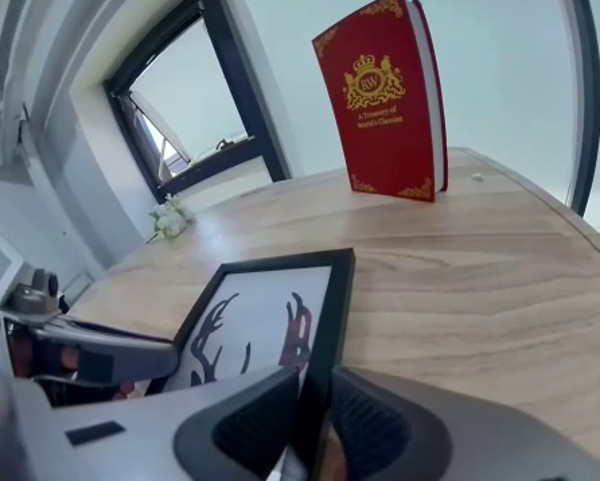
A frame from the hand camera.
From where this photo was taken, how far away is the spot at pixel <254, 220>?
Around 43.0cm.
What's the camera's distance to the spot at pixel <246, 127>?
Maybe 89.2cm.
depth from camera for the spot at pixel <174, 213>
Its depth is about 61.0cm.
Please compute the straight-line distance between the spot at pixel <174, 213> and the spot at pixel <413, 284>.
It comes to 69.4cm.
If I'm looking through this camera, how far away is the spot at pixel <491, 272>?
I'd estimate 12.5cm.
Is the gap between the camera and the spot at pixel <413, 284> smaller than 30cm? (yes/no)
yes
